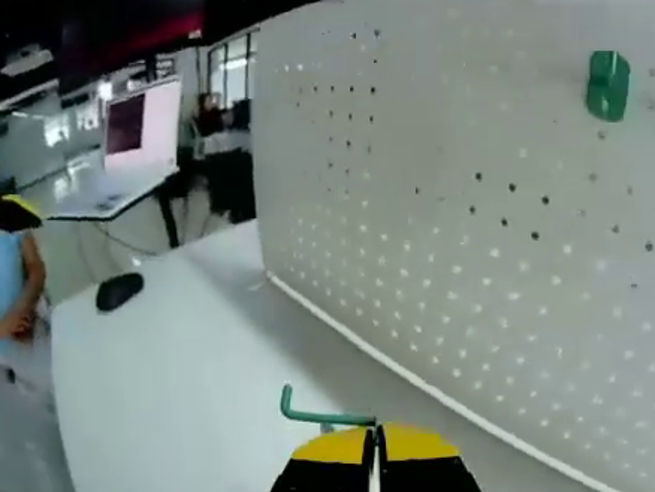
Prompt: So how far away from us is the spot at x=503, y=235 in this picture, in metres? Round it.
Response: Close to 0.20 m.

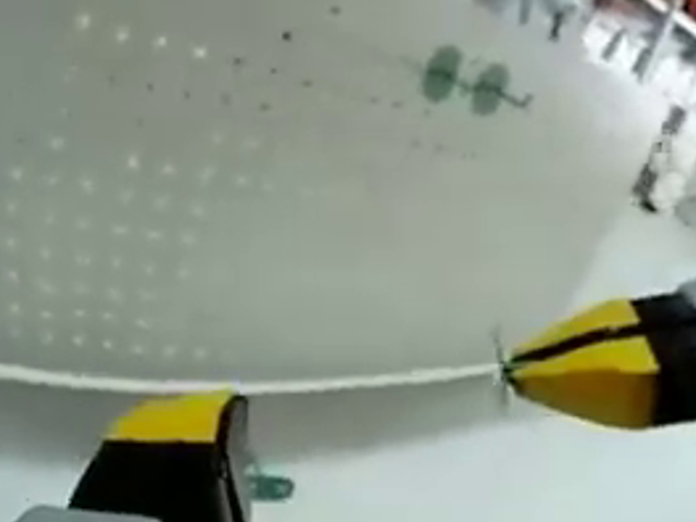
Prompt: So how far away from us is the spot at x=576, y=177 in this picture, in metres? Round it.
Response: Close to 0.53 m.

